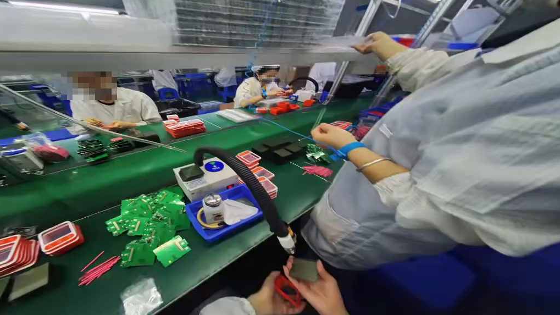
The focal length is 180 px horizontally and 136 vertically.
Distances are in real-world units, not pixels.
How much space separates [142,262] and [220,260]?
17.3cm

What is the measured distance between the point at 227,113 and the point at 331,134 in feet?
3.336

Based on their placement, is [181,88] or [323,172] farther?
[181,88]

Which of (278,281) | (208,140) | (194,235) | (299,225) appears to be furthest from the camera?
(208,140)

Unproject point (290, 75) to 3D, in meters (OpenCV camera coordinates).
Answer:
(0.188, -2.406, 4.194)

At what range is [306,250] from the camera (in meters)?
0.774

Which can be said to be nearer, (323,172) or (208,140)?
(323,172)

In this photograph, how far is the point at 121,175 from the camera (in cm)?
57.9

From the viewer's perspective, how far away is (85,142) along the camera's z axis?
609 mm

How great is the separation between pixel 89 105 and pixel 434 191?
54.56 inches

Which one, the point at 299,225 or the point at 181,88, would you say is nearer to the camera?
the point at 299,225

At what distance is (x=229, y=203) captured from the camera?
497 millimetres

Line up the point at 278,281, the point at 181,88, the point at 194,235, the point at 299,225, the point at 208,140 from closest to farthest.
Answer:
the point at 194,235
the point at 278,281
the point at 299,225
the point at 208,140
the point at 181,88

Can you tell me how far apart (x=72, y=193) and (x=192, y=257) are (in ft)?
2.045

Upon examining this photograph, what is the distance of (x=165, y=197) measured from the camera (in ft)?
1.508

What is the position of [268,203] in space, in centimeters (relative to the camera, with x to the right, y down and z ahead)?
(-2.1, 11.5, 33.1)

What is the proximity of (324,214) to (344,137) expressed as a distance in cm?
30.1

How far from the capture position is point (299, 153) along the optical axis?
0.790 metres

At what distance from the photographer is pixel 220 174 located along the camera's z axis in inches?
19.64

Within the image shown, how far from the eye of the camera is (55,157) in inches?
20.58

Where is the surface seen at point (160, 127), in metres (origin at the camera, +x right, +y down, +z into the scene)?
(-0.786, -0.274, 1.026)

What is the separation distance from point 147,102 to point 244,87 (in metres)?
0.788

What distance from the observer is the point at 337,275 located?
0.818 meters
